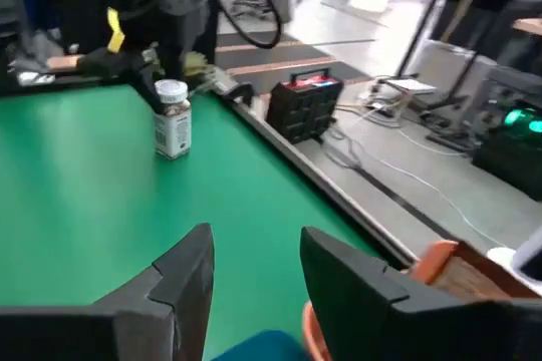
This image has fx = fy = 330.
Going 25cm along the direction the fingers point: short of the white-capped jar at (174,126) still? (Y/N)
Y
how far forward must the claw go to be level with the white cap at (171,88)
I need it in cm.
35.3
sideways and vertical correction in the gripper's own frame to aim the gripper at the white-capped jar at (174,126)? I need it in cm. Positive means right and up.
[-8.6, -3.2]
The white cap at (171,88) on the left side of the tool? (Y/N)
Y
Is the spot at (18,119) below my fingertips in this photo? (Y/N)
N
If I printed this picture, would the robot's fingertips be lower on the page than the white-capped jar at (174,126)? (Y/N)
Y
